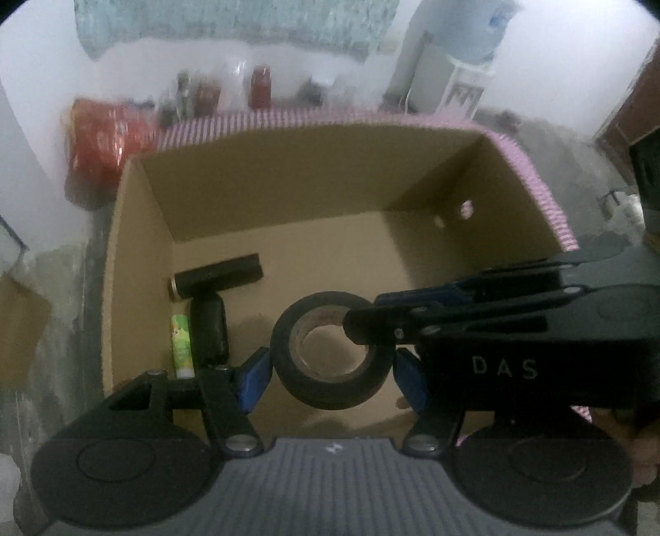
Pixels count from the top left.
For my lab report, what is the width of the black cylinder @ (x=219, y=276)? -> 0.022 m
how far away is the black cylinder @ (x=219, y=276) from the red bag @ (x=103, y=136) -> 0.749 m
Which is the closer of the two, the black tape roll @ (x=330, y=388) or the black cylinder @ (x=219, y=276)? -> the black tape roll
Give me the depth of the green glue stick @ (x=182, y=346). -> 0.195 m
